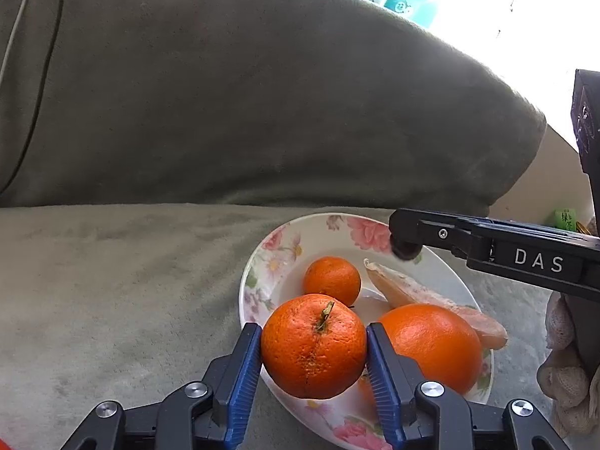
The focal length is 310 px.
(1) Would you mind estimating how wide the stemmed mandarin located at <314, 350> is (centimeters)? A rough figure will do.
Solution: About 4 centimeters.
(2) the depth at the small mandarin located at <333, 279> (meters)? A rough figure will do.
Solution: It's 0.19 meters away.
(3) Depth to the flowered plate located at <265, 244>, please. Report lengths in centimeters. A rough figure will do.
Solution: It's roughly 19 centimeters from the lens.
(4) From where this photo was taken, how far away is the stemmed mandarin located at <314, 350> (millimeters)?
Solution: 97 millimeters or so.
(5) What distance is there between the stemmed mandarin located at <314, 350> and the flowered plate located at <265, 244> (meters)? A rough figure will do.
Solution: Roughly 0.11 meters.
